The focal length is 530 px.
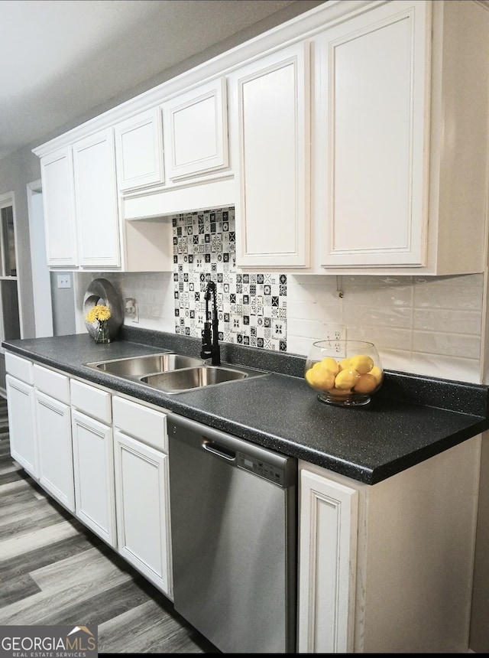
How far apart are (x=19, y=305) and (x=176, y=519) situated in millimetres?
3508

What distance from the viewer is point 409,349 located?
1.83 metres

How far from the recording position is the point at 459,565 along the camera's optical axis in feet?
5.62

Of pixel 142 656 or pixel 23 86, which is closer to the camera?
pixel 142 656

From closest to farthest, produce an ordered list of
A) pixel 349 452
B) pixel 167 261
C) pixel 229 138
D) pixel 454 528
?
pixel 349 452
pixel 454 528
pixel 229 138
pixel 167 261

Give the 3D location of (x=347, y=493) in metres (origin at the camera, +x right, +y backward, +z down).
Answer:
(0.25, -1.32, 0.41)

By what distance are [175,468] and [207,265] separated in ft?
3.71

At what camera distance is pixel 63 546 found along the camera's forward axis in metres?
2.55

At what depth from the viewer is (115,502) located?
232cm

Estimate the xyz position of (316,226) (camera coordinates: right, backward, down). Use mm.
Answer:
(237, -1740, -334)

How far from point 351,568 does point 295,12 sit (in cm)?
201

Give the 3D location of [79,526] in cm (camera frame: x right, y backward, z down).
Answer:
(-85, -275, 102)

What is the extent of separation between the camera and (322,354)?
1804mm

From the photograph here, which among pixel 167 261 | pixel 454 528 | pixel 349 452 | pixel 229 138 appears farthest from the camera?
pixel 167 261

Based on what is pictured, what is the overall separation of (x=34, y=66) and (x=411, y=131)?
6.88ft

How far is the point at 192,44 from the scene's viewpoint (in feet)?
8.06

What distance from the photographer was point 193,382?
99.8 inches

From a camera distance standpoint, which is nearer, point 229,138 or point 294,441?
point 294,441

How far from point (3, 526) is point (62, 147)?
2140 millimetres

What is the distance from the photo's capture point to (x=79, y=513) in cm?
263

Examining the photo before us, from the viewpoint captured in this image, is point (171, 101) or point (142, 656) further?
point (171, 101)

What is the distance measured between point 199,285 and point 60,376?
84 cm

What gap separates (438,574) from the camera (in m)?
1.62
